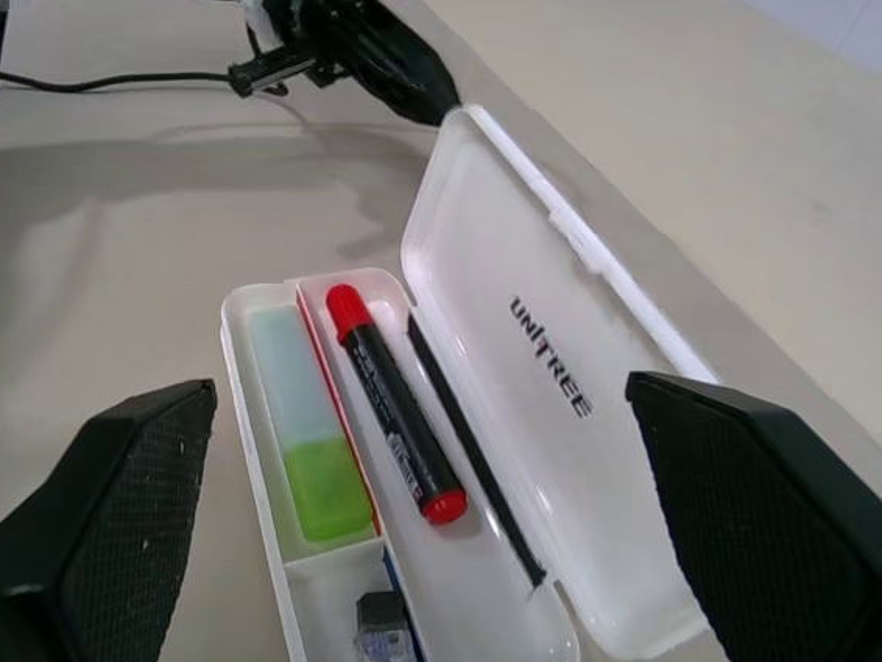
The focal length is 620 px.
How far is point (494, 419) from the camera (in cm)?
24.9
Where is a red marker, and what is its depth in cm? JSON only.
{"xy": [430, 478], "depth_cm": 23.1}
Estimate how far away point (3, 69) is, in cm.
42.3
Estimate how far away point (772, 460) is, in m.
0.068
